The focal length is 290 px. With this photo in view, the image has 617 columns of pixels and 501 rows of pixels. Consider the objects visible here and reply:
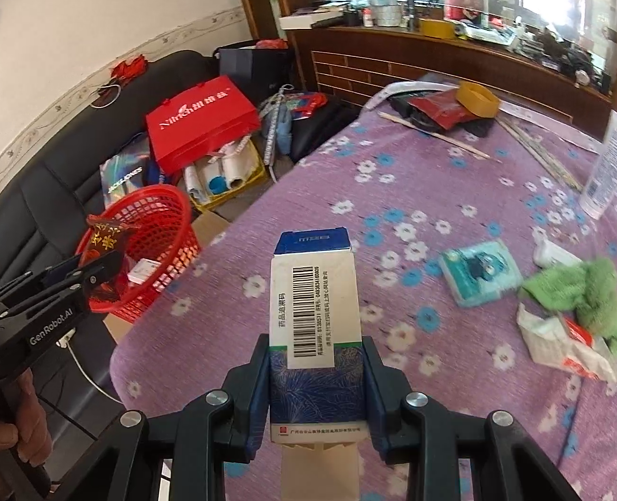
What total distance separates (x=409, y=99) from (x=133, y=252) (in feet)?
1.73

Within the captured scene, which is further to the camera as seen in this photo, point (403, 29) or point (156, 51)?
point (156, 51)

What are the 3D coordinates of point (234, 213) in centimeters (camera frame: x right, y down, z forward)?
(-21.4, -10.8, 81.8)

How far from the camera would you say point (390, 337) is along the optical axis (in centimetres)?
23.4

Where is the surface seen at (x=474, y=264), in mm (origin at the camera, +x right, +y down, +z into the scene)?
(152, 11, 237)

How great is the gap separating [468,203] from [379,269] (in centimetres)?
15.1

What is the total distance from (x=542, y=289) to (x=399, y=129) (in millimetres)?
327

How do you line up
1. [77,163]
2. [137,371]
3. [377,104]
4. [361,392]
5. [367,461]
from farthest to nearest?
[77,163]
[377,104]
[137,371]
[367,461]
[361,392]

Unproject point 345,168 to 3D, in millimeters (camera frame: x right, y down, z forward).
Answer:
(49, -109, 376)

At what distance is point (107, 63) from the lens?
34.34 inches

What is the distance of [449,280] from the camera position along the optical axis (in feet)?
0.81

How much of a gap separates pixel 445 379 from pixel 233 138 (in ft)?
2.92

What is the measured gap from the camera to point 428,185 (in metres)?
0.34

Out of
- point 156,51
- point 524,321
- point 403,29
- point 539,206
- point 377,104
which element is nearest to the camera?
point 524,321

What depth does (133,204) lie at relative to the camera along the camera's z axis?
39.4cm

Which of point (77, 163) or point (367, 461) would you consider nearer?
point (367, 461)

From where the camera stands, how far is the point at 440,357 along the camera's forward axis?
0.702 feet

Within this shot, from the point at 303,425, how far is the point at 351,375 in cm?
2.5

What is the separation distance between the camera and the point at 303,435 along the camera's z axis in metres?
0.09

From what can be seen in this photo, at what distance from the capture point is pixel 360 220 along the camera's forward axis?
1.059 feet

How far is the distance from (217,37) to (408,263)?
159.2 centimetres

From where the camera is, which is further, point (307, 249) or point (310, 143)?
point (310, 143)

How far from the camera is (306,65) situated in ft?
3.56
